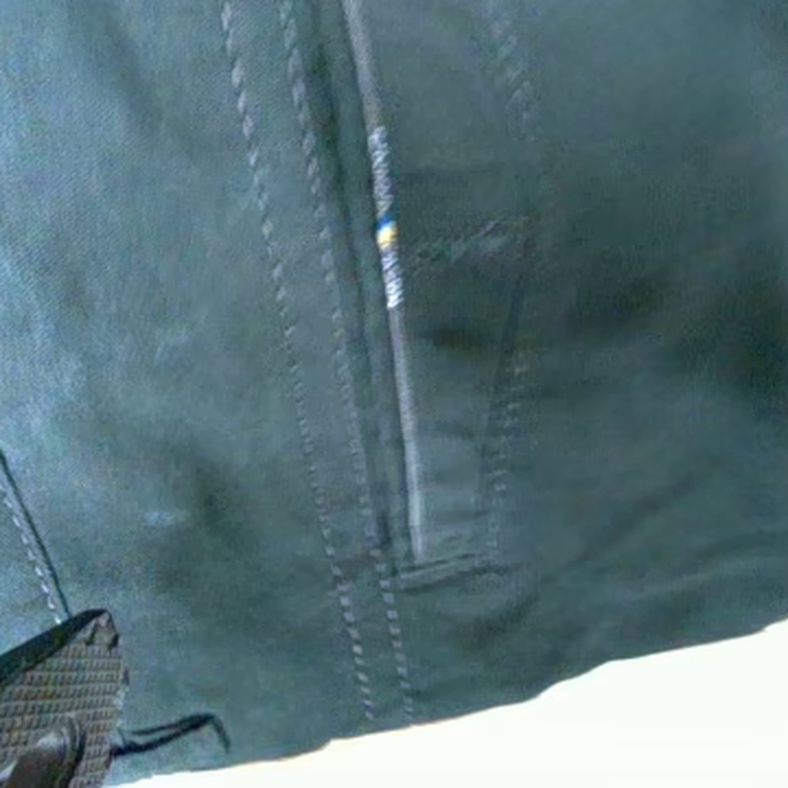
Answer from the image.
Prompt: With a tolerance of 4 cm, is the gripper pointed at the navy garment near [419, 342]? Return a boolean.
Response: true

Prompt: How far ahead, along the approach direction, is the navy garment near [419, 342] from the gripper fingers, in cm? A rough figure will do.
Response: 5

